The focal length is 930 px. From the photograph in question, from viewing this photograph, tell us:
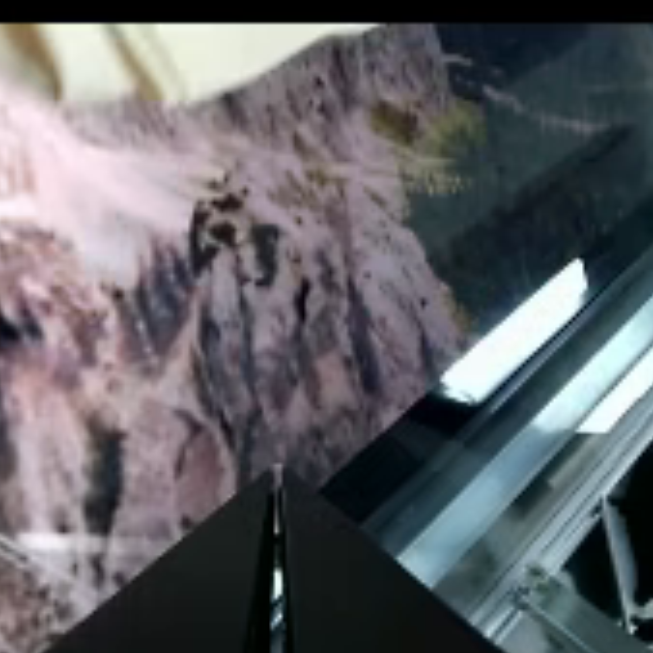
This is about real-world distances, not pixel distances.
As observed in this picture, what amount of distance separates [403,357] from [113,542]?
0.783 feet

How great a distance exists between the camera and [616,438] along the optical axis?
0.786 metres

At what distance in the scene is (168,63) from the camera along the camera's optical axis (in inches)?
18.64

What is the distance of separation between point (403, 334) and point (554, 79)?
24.4cm

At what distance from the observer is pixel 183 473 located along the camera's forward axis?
50.7 centimetres

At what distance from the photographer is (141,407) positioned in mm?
483

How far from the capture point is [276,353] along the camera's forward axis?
0.546 meters

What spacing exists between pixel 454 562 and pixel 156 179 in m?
0.338

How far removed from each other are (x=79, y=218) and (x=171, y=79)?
0.090m

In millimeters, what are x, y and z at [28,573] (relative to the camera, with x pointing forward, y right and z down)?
(445, -146, 122)

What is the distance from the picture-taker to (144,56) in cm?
46.3

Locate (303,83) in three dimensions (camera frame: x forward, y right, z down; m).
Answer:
(0.540, -0.014, -0.140)

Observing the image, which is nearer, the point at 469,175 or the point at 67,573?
the point at 67,573

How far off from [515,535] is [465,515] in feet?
0.257

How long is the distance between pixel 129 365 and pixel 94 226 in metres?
0.074

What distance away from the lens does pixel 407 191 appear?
0.612 metres

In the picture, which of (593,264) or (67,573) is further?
(593,264)

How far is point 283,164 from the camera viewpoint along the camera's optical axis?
53.6 centimetres

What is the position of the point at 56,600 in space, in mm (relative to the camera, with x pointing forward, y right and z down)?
(456, -136, 139)

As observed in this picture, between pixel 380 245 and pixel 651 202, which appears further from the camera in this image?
pixel 651 202

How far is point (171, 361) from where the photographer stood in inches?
19.46
